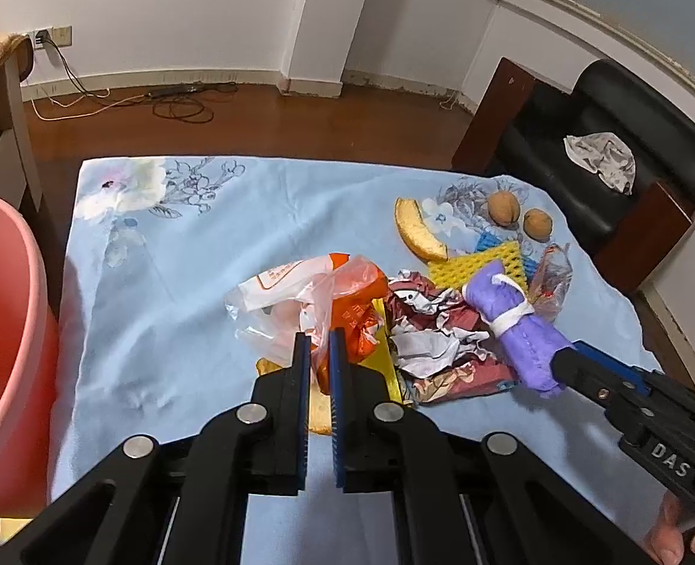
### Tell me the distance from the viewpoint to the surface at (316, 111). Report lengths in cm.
Approximately 152.5cm.

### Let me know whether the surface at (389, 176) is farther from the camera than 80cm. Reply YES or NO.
NO

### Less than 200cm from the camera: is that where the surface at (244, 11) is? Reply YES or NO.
YES

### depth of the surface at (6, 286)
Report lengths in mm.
Looks like 200mm.

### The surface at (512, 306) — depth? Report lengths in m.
0.215m from the camera.

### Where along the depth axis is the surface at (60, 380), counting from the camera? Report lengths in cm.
Looks like 14.4cm.

